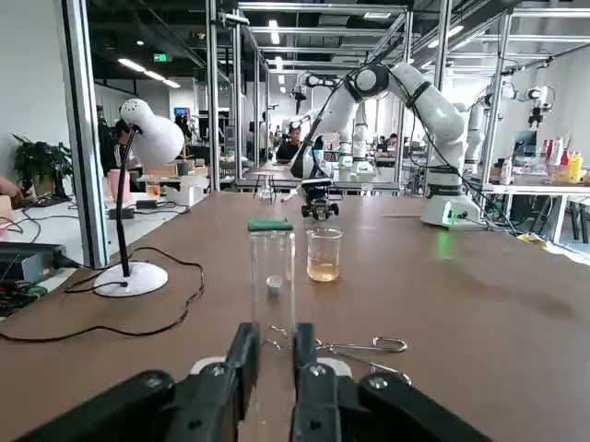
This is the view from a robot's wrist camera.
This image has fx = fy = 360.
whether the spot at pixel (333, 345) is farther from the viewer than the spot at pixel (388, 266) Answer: No.
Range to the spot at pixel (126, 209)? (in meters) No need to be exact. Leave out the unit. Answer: 1.39
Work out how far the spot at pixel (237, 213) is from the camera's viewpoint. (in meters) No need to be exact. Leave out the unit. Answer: 1.44
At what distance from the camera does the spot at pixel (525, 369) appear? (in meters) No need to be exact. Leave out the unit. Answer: 0.47
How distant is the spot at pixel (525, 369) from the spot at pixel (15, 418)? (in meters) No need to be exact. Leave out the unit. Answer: 0.61
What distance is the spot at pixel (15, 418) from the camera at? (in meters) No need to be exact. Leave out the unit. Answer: 0.37
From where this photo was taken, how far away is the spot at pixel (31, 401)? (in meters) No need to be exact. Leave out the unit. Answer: 0.40
